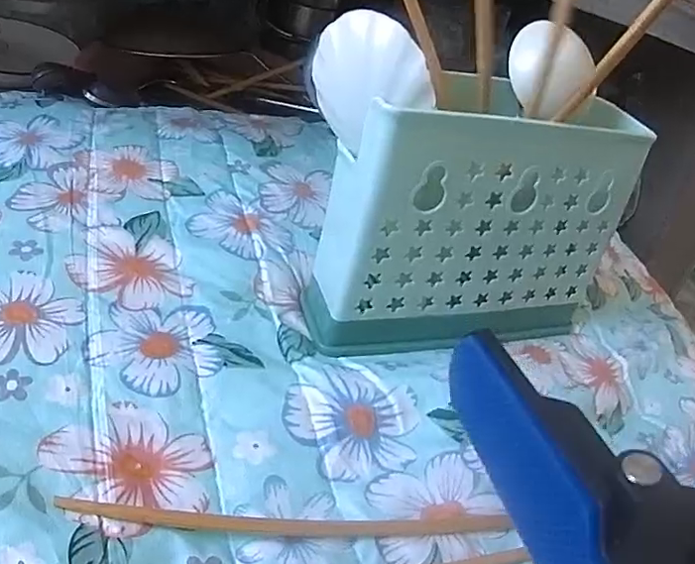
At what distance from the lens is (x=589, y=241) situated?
13.80 inches

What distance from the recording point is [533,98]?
1.013ft

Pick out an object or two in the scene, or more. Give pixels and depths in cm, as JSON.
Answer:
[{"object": "green holder", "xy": [483, 200], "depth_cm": 29.9}, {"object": "flowered desk", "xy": [42, 260], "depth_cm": 29.4}]

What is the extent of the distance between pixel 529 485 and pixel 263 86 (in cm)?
57.7

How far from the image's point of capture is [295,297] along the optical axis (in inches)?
14.04

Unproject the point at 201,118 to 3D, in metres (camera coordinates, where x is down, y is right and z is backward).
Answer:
(-0.133, -0.117, -0.473)

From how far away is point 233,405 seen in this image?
0.273 metres

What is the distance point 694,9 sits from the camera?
46.6 centimetres

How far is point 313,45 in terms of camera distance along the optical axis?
2.681ft

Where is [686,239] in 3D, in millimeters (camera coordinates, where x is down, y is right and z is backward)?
(-37, 493, -780)

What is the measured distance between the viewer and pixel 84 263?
0.306 m

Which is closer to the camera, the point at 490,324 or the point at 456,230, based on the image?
the point at 456,230

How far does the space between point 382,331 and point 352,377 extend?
39 mm

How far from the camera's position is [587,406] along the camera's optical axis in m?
0.335

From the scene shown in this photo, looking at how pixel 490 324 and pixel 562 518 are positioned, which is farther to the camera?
pixel 490 324

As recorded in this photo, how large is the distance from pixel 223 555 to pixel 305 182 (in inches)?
10.98

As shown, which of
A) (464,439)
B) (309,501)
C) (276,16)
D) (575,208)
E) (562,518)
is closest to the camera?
(562,518)

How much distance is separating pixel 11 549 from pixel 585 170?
1.043ft
